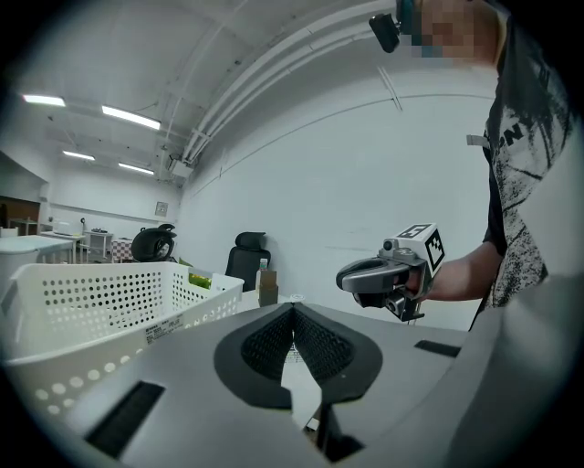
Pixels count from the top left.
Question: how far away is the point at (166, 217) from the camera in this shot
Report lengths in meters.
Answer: 4.309 meters, roughly.

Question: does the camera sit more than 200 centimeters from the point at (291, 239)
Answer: no

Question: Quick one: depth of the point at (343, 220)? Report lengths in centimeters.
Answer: Close to 84.1 centimeters.

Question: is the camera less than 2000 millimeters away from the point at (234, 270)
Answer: yes

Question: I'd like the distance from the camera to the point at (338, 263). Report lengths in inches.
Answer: It's roughly 32.7 inches from the lens.

